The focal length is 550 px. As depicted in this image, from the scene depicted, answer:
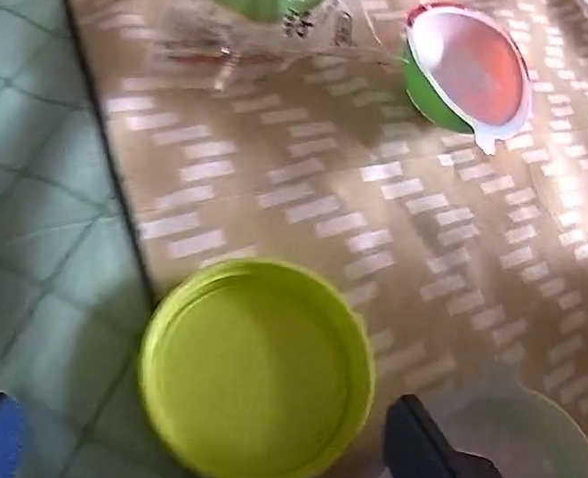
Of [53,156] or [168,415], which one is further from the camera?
[53,156]

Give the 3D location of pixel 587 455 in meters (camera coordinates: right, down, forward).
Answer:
(0.073, 0.050, 0.112)

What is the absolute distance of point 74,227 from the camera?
0.433 ft

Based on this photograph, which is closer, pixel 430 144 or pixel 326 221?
pixel 326 221

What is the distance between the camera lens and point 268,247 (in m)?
0.148

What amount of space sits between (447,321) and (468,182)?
5.4 cm

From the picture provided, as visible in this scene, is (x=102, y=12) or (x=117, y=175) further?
(x=102, y=12)

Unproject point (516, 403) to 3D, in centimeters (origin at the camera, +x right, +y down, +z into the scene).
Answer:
(5.6, 3.9, 12.3)

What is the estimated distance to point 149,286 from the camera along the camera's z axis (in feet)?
0.436

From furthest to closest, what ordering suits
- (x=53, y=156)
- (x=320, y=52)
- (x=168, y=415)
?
1. (x=320, y=52)
2. (x=53, y=156)
3. (x=168, y=415)

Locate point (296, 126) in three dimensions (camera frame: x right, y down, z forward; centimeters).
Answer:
(0.1, -3.5, 17.0)

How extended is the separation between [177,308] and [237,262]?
0.019 meters

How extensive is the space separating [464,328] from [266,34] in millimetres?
106

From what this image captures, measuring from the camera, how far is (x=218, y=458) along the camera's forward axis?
0.117 meters

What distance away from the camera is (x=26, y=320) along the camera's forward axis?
118mm

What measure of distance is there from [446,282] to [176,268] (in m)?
0.079

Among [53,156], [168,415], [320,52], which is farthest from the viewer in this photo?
[320,52]

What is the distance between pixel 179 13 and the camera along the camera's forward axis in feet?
0.534

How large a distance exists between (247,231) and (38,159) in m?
0.062

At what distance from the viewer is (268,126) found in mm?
167

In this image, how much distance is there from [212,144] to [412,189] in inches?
2.55

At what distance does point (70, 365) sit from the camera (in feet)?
0.384

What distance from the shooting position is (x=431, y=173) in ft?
0.586
